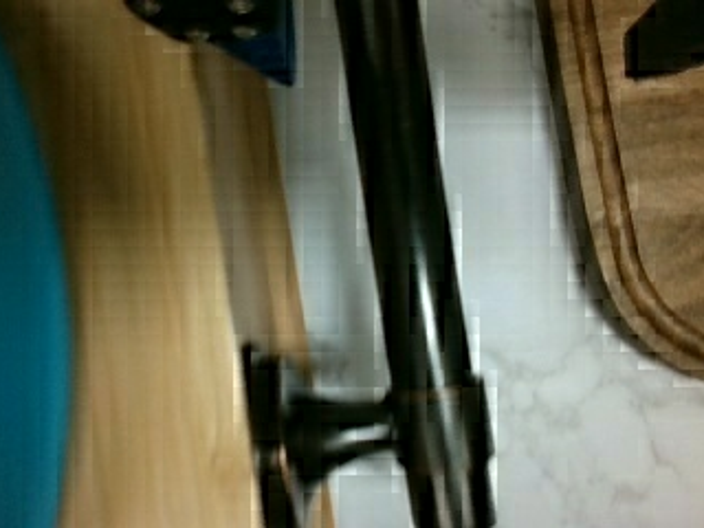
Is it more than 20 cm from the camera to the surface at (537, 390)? Yes.
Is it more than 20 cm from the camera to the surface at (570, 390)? Yes.
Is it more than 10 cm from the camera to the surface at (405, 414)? Yes.
